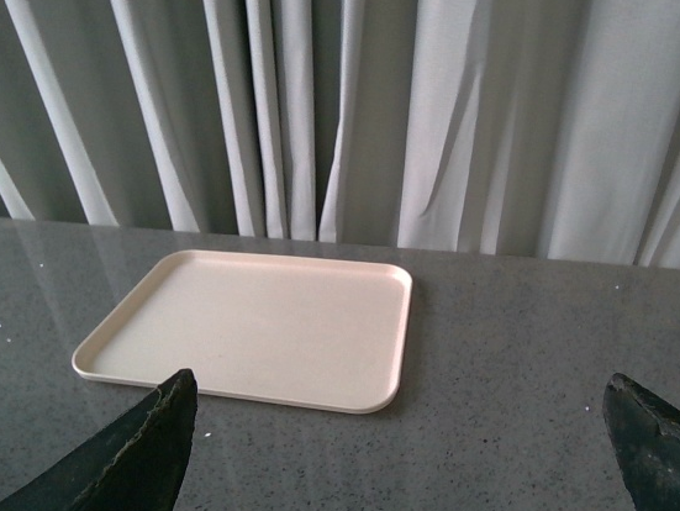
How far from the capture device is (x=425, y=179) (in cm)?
56.7

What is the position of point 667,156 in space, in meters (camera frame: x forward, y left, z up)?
(0.505, -0.345, 0.105)

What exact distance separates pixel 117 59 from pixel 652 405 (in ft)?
2.277

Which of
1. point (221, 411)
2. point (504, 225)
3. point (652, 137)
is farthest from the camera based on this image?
point (504, 225)

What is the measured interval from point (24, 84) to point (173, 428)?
0.750 meters

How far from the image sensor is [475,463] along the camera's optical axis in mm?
359

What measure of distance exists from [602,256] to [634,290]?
0.058 meters

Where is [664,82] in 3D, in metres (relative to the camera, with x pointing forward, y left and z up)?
(0.458, -0.309, 0.165)

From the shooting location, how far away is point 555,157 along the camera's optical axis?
1.823 ft

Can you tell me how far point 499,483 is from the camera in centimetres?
34.3

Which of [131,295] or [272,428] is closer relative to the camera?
[272,428]

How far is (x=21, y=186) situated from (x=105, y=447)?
0.799m

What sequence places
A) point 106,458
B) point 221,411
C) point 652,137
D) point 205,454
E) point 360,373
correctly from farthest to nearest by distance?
point 652,137 > point 360,373 > point 221,411 > point 205,454 > point 106,458

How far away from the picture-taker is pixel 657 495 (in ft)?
0.262

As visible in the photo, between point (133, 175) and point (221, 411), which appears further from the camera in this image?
point (133, 175)

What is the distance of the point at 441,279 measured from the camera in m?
0.583

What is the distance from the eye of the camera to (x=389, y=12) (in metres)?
0.502

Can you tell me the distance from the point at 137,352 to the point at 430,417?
0.951ft

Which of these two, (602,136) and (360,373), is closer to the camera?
(360,373)

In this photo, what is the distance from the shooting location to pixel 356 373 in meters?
0.448

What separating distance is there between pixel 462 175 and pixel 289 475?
14.34 inches

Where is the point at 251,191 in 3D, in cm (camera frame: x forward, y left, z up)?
(65.4, 11.6, 8.3)

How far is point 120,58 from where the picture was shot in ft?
2.061
